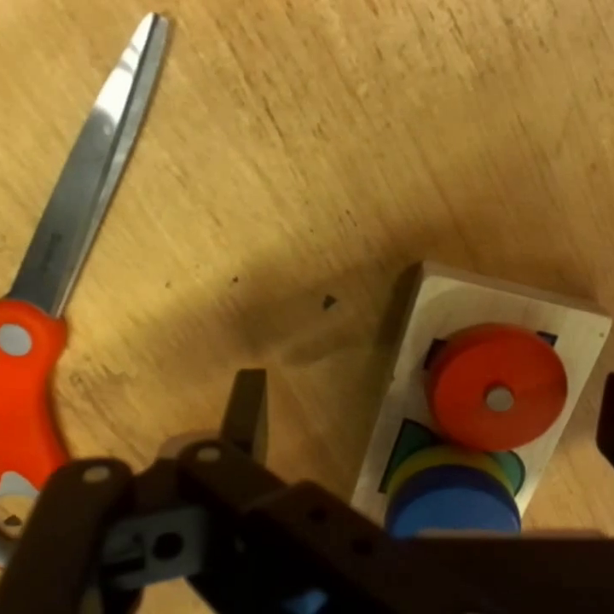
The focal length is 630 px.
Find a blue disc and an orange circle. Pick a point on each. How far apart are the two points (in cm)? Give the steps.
Blue disc: pixel (450, 497), depth ≈ 16.9 cm
Orange circle: pixel (492, 356), depth ≈ 16.4 cm
Offset in the image plane ≈ 4.0 cm
Depth offset = 16.9 - 16.4 = 0.5 cm
Straight-line distance = √(offset in the image plane² + depth offset²) = √(4.0² + 0.5²) = 4.0 cm
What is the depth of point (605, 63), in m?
0.154
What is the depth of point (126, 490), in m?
0.105
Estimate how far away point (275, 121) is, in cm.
16.4
